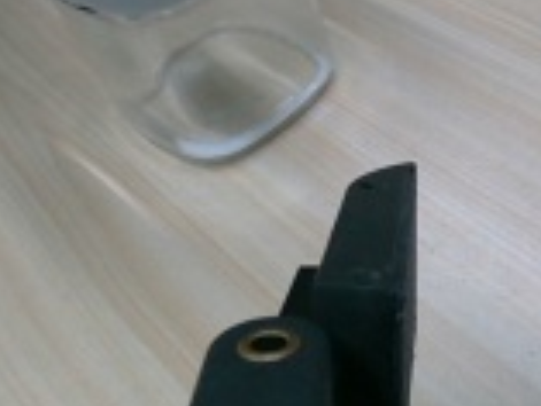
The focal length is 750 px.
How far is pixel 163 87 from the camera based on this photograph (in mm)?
252

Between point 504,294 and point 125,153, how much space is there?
0.496 feet

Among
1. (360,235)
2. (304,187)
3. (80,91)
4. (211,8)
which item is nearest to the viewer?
(360,235)

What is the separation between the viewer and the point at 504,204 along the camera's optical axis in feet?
0.757

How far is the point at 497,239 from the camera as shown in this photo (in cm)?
22.3

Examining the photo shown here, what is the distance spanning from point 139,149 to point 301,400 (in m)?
0.235

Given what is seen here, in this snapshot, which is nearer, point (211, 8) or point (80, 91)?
point (211, 8)

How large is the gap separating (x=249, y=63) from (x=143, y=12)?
0.042 m

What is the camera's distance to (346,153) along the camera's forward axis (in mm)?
264

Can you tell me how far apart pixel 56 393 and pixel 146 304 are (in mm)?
34

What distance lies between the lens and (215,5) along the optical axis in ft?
0.765

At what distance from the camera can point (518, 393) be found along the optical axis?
19.1 cm

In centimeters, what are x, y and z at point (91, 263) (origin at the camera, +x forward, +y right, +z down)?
(26.2, -5.6, 1.9)

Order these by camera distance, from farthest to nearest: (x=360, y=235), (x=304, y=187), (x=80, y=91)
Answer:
(x=80, y=91)
(x=304, y=187)
(x=360, y=235)

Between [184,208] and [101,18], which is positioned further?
[184,208]

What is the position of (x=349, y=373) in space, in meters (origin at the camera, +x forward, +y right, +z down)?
(0.078, 0.008, 0.017)

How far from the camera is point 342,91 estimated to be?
0.936 ft

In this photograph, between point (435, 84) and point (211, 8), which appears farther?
point (435, 84)

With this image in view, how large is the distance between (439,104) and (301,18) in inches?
2.26

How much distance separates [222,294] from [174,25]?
8.2 centimetres

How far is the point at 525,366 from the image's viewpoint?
0.642 ft

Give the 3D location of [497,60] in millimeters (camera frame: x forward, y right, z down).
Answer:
(274, 86, -55)

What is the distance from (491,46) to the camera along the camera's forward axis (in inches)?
11.04
